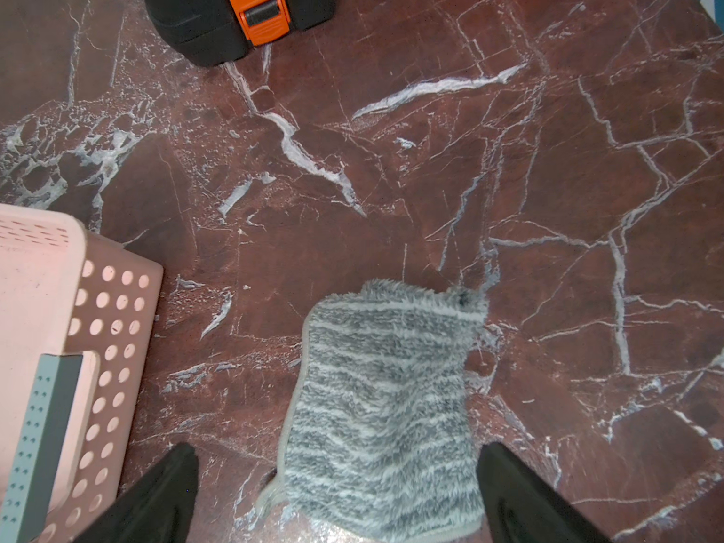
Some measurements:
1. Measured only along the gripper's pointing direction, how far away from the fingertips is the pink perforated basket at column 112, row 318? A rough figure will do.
Looks like 10 cm.
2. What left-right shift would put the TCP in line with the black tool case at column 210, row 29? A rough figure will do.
It's 9 cm to the left.
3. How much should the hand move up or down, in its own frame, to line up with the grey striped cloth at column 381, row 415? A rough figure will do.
Move the gripper 4 cm down.
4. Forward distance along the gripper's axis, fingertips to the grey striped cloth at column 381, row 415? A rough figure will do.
5 cm more.
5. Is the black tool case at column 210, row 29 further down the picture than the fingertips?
No.
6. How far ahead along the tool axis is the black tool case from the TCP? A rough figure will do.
The black tool case is 21 cm ahead.
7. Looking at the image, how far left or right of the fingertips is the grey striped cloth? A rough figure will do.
Maybe 2 cm to the right.
